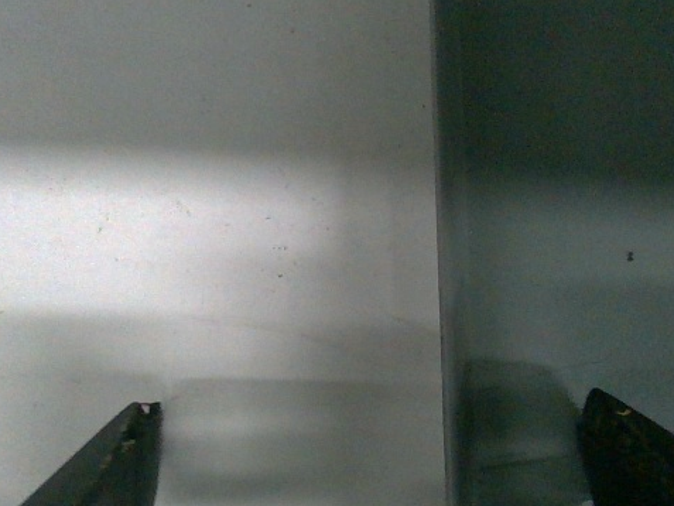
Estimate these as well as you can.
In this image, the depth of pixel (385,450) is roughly 4 inches.
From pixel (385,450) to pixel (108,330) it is 2 inches.
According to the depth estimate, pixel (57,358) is 4 inches from the camera.
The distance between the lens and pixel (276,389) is 4 inches.
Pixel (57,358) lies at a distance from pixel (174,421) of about 1 inch.
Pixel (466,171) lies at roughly 4 inches from the camera.
